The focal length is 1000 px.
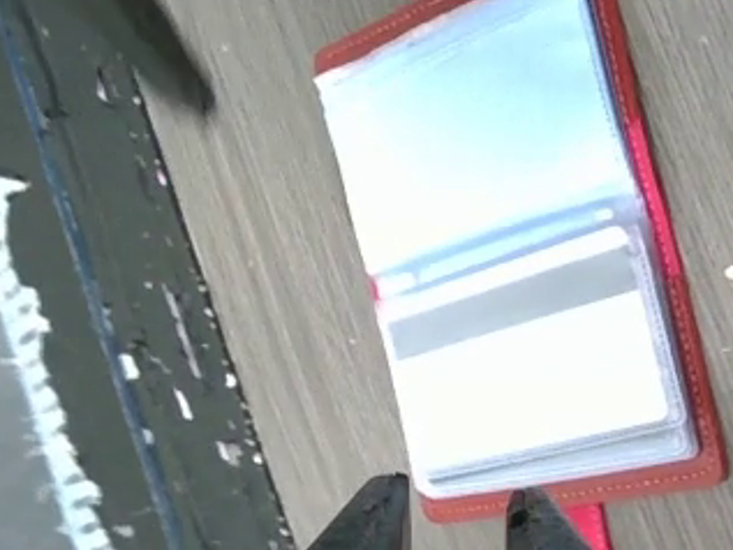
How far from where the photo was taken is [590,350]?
0.274 metres

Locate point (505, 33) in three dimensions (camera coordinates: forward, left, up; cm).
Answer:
(28.8, -4.0, 6.7)

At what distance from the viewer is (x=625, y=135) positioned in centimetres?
27.0

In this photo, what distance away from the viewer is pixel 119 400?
1.365 ft

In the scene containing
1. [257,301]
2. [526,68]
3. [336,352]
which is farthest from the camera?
[257,301]

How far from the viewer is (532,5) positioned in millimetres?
283

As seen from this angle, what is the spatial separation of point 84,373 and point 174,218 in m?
0.085

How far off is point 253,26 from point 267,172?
50 millimetres

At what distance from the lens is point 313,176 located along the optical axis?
1.146 feet

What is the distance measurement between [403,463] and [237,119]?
0.137m

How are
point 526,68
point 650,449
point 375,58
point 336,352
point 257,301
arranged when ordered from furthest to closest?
1. point 257,301
2. point 336,352
3. point 375,58
4. point 526,68
5. point 650,449

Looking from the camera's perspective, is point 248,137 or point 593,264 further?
point 248,137

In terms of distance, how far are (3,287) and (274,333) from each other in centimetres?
16.0

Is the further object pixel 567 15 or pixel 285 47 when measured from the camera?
pixel 285 47

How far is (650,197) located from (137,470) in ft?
0.799

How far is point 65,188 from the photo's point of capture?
1.423ft

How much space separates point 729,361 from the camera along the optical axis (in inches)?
10.20

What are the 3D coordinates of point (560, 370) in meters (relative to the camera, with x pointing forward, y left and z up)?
(0.280, -0.056, -0.027)

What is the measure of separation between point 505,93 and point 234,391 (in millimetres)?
159

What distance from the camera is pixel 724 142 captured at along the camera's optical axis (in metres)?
0.259

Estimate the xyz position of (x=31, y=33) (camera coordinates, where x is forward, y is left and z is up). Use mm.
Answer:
(442, 136, 98)

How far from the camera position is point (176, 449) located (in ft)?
1.322

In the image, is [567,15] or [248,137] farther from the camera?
[248,137]
